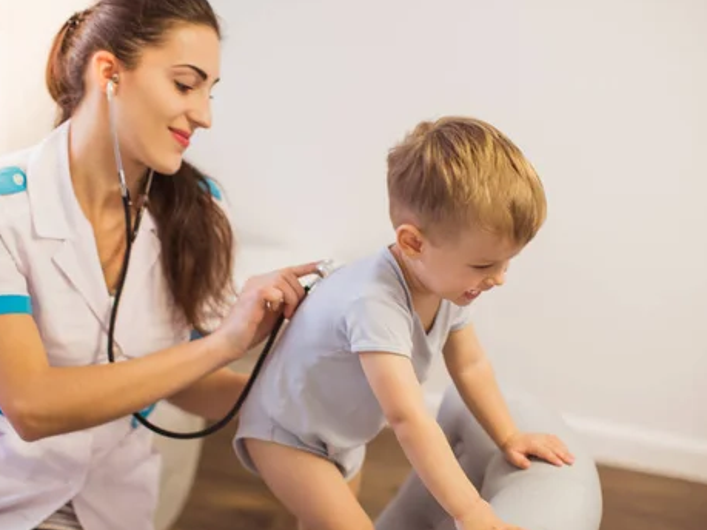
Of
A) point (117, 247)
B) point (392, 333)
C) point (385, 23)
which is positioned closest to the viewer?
point (392, 333)

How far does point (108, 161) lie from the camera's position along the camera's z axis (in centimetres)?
144

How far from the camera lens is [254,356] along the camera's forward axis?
252cm

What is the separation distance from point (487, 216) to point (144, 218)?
549mm

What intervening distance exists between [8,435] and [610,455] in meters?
1.70

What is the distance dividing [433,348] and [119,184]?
1.65 ft

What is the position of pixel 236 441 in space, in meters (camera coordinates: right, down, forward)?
(-0.16, 0.24, 1.40)

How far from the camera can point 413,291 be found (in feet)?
4.36

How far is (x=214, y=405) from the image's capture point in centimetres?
160

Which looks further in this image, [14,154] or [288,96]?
[288,96]

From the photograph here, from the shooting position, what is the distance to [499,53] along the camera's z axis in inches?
91.2

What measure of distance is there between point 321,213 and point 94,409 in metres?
1.25

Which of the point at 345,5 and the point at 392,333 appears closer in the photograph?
the point at 392,333

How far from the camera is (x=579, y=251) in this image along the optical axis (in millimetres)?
2463

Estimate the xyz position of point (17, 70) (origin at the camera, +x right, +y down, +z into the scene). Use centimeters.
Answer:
(-67, -39, 206)

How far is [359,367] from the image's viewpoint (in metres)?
1.31

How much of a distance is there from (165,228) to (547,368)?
1368mm

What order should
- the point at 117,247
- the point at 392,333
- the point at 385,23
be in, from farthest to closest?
the point at 385,23
the point at 117,247
the point at 392,333

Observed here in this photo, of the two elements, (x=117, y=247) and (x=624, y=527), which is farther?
(x=624, y=527)

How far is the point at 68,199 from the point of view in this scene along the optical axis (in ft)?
4.65

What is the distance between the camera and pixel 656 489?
2601mm

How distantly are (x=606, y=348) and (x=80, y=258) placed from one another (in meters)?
1.53

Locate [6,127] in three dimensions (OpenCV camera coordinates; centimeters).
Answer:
(-69, -28, 205)
